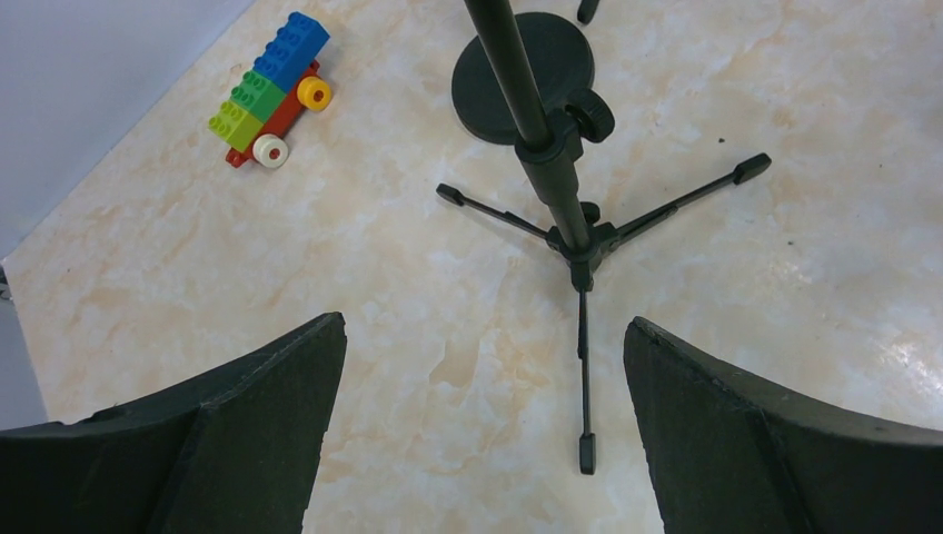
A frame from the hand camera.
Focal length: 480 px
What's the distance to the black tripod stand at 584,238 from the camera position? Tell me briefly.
About 25.3 cm.

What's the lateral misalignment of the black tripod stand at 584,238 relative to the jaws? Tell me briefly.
Best guess: 5.5 cm right.

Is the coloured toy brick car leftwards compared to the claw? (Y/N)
Y

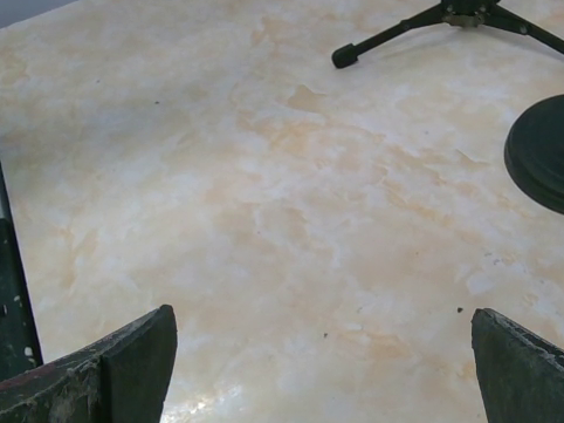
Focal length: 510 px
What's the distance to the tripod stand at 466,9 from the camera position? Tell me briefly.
About 42.8 cm.

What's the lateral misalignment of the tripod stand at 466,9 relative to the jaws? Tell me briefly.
Best guess: 11.5 cm right.

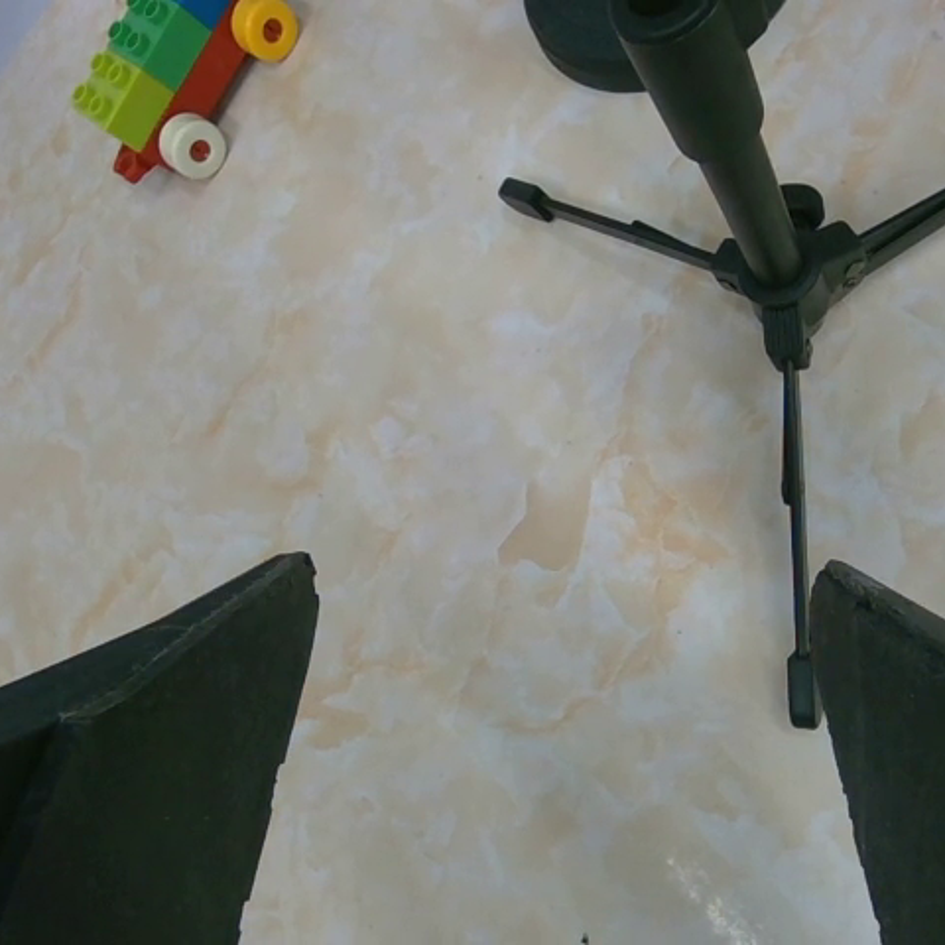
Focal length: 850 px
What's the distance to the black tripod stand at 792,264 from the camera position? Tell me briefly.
About 22.3 cm.

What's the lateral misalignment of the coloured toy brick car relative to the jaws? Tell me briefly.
Best guess: 16.5 cm left.

